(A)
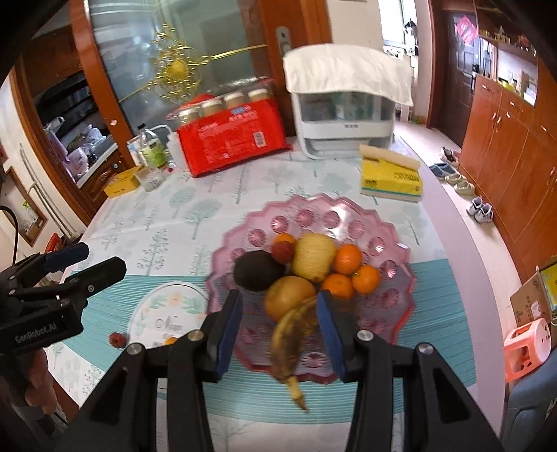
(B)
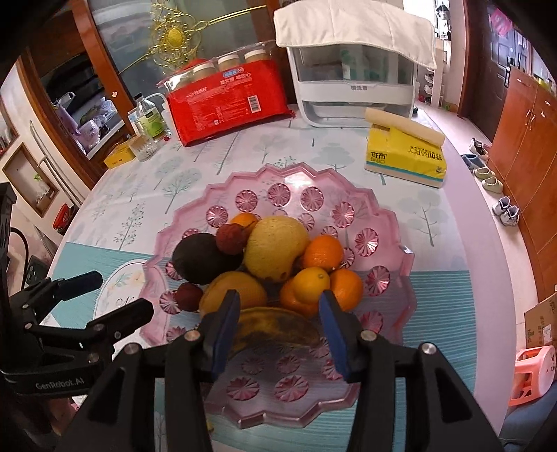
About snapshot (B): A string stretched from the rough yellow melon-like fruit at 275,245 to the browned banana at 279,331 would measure 7.8 centimeters.
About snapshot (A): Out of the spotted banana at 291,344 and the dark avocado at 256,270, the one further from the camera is the dark avocado.
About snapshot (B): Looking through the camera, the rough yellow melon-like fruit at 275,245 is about 19.8 centimeters away.
